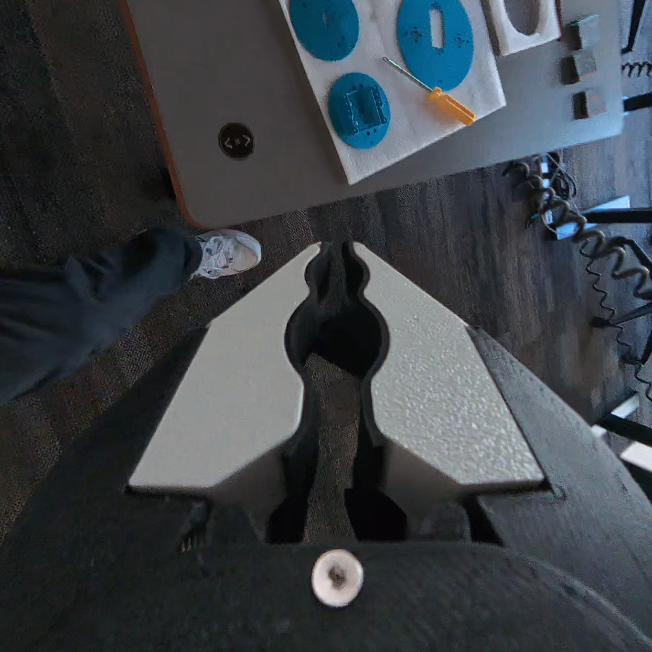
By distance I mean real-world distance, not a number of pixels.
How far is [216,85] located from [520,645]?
43.5 centimetres

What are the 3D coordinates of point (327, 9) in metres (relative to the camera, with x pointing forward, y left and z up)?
(0.402, -0.002, 0.327)

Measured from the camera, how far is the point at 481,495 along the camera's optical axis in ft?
0.213

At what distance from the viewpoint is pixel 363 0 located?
1.376 feet

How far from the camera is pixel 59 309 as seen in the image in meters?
0.544

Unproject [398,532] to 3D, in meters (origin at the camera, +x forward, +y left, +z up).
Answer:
(0.863, -0.144, -0.391)

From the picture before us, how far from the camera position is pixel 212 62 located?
0.369 metres

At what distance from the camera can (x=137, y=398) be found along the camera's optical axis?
0.082m

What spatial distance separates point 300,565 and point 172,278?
763 millimetres

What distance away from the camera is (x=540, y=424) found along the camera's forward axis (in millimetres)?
74

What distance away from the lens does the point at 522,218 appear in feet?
5.300

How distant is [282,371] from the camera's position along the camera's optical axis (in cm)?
8.6

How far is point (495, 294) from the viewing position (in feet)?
5.316

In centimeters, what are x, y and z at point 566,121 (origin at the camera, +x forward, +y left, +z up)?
(61.3, -37.6, 32.3)
